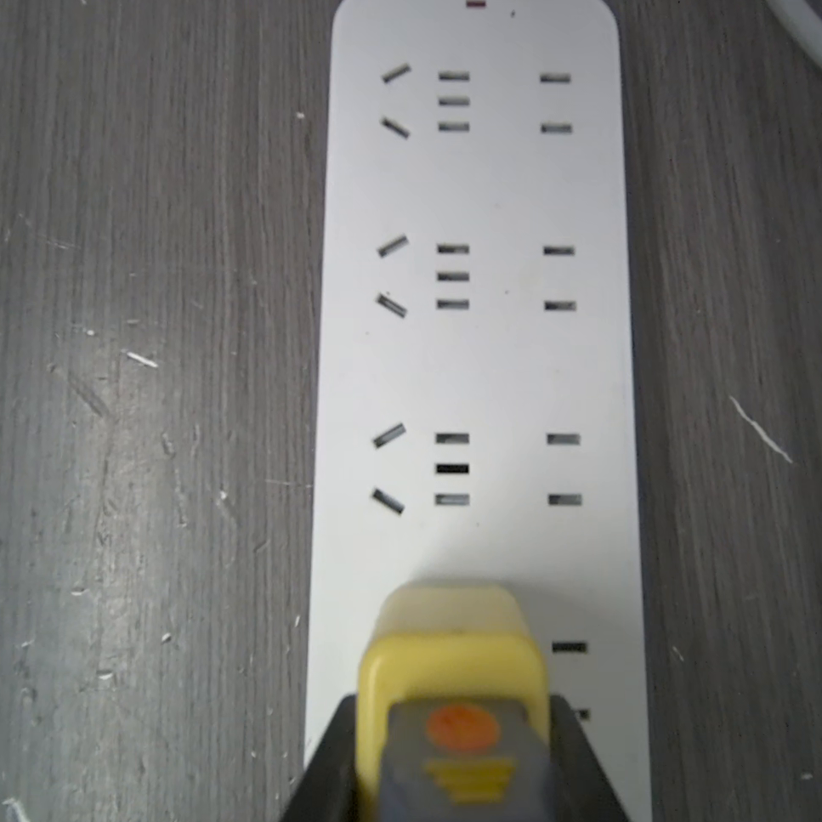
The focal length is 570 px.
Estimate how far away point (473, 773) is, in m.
0.062
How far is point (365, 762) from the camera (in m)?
0.073
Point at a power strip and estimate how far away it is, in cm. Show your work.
Location: (474, 472)
Opposite edges: (318, 415), (633, 415)
Span in pixels = 633 - 318 = 315 px
Physical span ~ 7.1 cm
Distance from the camera = focal length * physical span / span in pixels = 570 * 7.1 / 315 = 12.8 cm
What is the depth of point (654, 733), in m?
0.144
